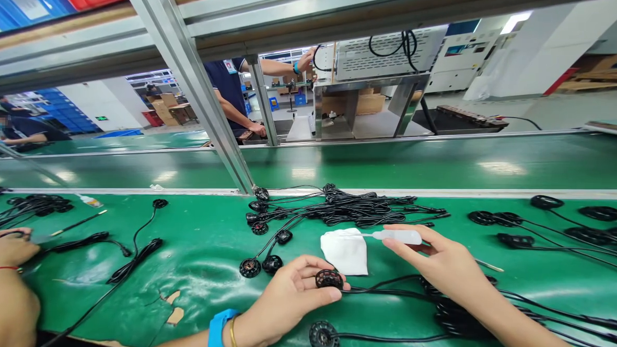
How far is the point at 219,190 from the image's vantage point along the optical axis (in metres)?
0.522

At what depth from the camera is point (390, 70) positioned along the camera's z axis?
2.188 ft

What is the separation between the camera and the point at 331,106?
4.019ft

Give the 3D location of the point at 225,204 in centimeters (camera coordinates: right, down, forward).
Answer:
(-25.5, 12.5, 46.6)

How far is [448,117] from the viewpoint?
119.3 centimetres

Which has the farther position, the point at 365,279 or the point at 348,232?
the point at 348,232

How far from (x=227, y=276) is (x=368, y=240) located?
0.295 meters

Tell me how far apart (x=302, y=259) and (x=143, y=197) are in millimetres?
666

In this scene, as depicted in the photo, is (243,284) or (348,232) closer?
(243,284)

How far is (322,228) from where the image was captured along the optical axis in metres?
0.389

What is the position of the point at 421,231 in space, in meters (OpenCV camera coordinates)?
(0.163, 0.113, 0.266)

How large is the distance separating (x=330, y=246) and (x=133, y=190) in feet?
2.552

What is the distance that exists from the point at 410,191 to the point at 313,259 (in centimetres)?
37.9

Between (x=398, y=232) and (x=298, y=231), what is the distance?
0.649 feet

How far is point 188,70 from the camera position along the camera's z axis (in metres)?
0.243

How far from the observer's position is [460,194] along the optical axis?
1.638ft

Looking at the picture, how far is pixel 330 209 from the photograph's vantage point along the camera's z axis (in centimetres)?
40.0

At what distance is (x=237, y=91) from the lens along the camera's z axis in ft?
3.455

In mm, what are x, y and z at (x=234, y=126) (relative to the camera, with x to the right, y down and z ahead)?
(-570, -473, 1192)

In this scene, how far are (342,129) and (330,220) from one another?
790 mm
